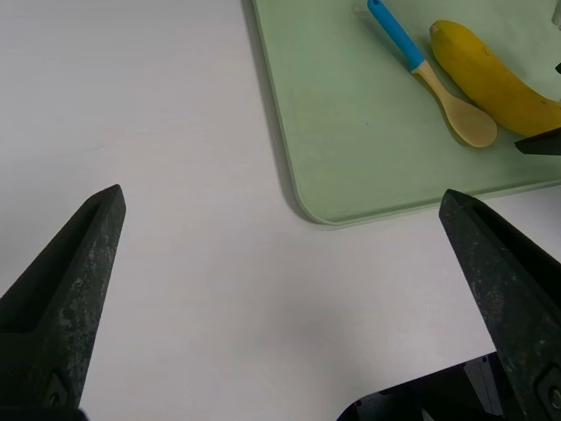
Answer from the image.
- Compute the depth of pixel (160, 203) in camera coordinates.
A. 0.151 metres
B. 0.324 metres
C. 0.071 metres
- B. 0.324 metres
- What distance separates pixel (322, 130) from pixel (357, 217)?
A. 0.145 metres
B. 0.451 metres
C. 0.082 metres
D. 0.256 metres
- C. 0.082 metres
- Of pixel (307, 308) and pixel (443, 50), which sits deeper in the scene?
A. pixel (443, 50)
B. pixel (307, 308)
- A. pixel (443, 50)
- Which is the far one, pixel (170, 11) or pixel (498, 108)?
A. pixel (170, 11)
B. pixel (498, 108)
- B. pixel (498, 108)
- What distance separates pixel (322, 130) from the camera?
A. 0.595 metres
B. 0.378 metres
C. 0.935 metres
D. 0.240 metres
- B. 0.378 metres
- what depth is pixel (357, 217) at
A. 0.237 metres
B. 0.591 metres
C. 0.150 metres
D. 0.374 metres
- D. 0.374 metres
